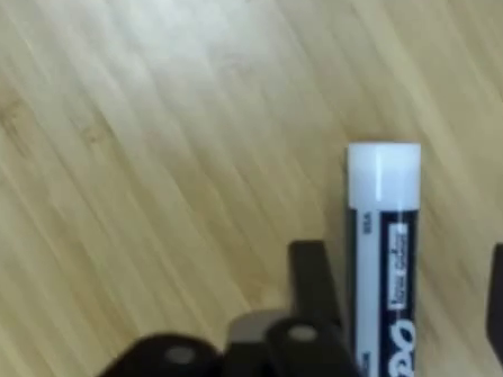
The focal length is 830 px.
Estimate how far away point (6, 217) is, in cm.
21.6
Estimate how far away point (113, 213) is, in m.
0.218
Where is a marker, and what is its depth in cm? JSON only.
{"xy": [385, 162], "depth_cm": 20.0}
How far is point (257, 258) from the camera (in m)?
0.221
